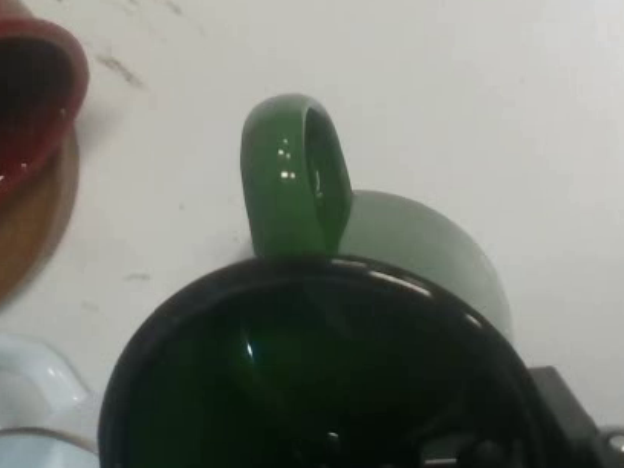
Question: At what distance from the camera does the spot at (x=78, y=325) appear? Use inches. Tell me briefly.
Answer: About 15.9 in.

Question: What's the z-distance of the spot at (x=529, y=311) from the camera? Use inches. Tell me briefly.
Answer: About 14.0 in.

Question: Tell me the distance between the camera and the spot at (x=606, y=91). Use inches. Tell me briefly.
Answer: 13.8 in, roughly.

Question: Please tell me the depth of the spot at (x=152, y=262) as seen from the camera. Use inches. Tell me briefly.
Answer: Approximately 15.5 in.

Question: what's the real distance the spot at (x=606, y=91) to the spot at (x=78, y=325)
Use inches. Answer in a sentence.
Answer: I'd say 9.3 in.

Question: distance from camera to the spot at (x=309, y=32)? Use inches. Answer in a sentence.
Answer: It's roughly 14.8 in from the lens.

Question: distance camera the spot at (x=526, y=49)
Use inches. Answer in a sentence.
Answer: That's 14.0 in.

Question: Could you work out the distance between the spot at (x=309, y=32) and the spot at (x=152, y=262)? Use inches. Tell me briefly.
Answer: Looks like 4.6 in.

